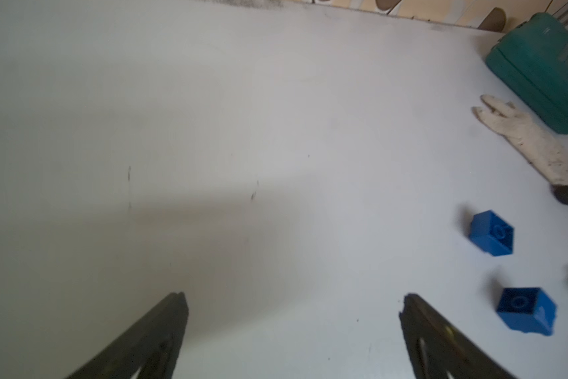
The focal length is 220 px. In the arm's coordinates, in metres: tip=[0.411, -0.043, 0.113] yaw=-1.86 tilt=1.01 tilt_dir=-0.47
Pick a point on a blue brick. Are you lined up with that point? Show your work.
Blue brick: at (526, 310)
Going straight down, the gripper lands at: (262, 307)
Offset right in the picture ~ 0.236 m
Offset up in the picture ~ -0.002 m
Picture right, in the arm's axes = (cos(yaw), sin(yaw)) = (cos(-1.86), sin(-1.86)) = (-0.285, -0.958)
Picture up, in the arm's axes = (-sin(yaw), cos(yaw)) = (0.958, -0.285)
Move = offset right * picture right + offset up * picture up = 0.236 * (-0.285, -0.958) + (-0.002) * (0.958, -0.285) = (-0.069, -0.226) m
New position = tip + move = (0.411, -0.043) + (-0.069, -0.226) = (0.342, -0.269) m
Length of the move = sqrt((-0.069)**2 + (-0.226)**2) = 0.236 m
Lined up (within 0.02 m)? 0.236 >= 0.02, so no
